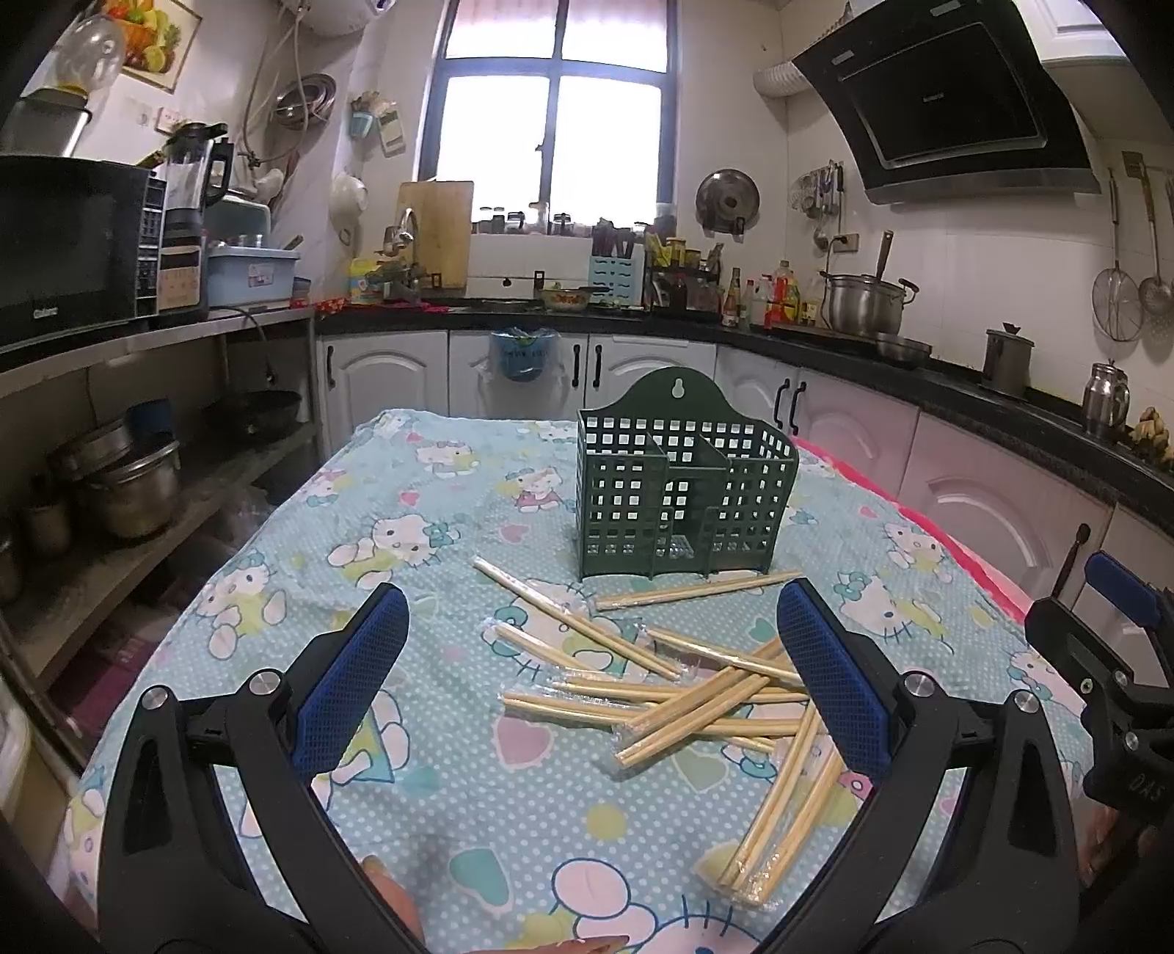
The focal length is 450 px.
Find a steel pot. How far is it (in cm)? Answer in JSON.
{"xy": [866, 306], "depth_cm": 95.7}
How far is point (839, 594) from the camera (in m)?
0.34
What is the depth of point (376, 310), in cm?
115.9
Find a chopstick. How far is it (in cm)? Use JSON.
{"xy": [540, 601], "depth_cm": 31.8}
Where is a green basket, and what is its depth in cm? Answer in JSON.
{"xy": [687, 485], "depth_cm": 35.4}
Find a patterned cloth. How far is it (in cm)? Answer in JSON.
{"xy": [511, 829], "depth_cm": 15.2}
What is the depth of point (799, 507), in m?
0.50
